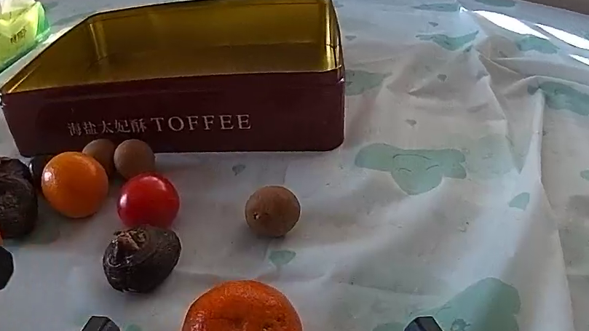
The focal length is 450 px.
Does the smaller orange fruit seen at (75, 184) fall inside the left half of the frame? yes
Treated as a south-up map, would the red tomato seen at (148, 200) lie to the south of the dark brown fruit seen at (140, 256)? yes
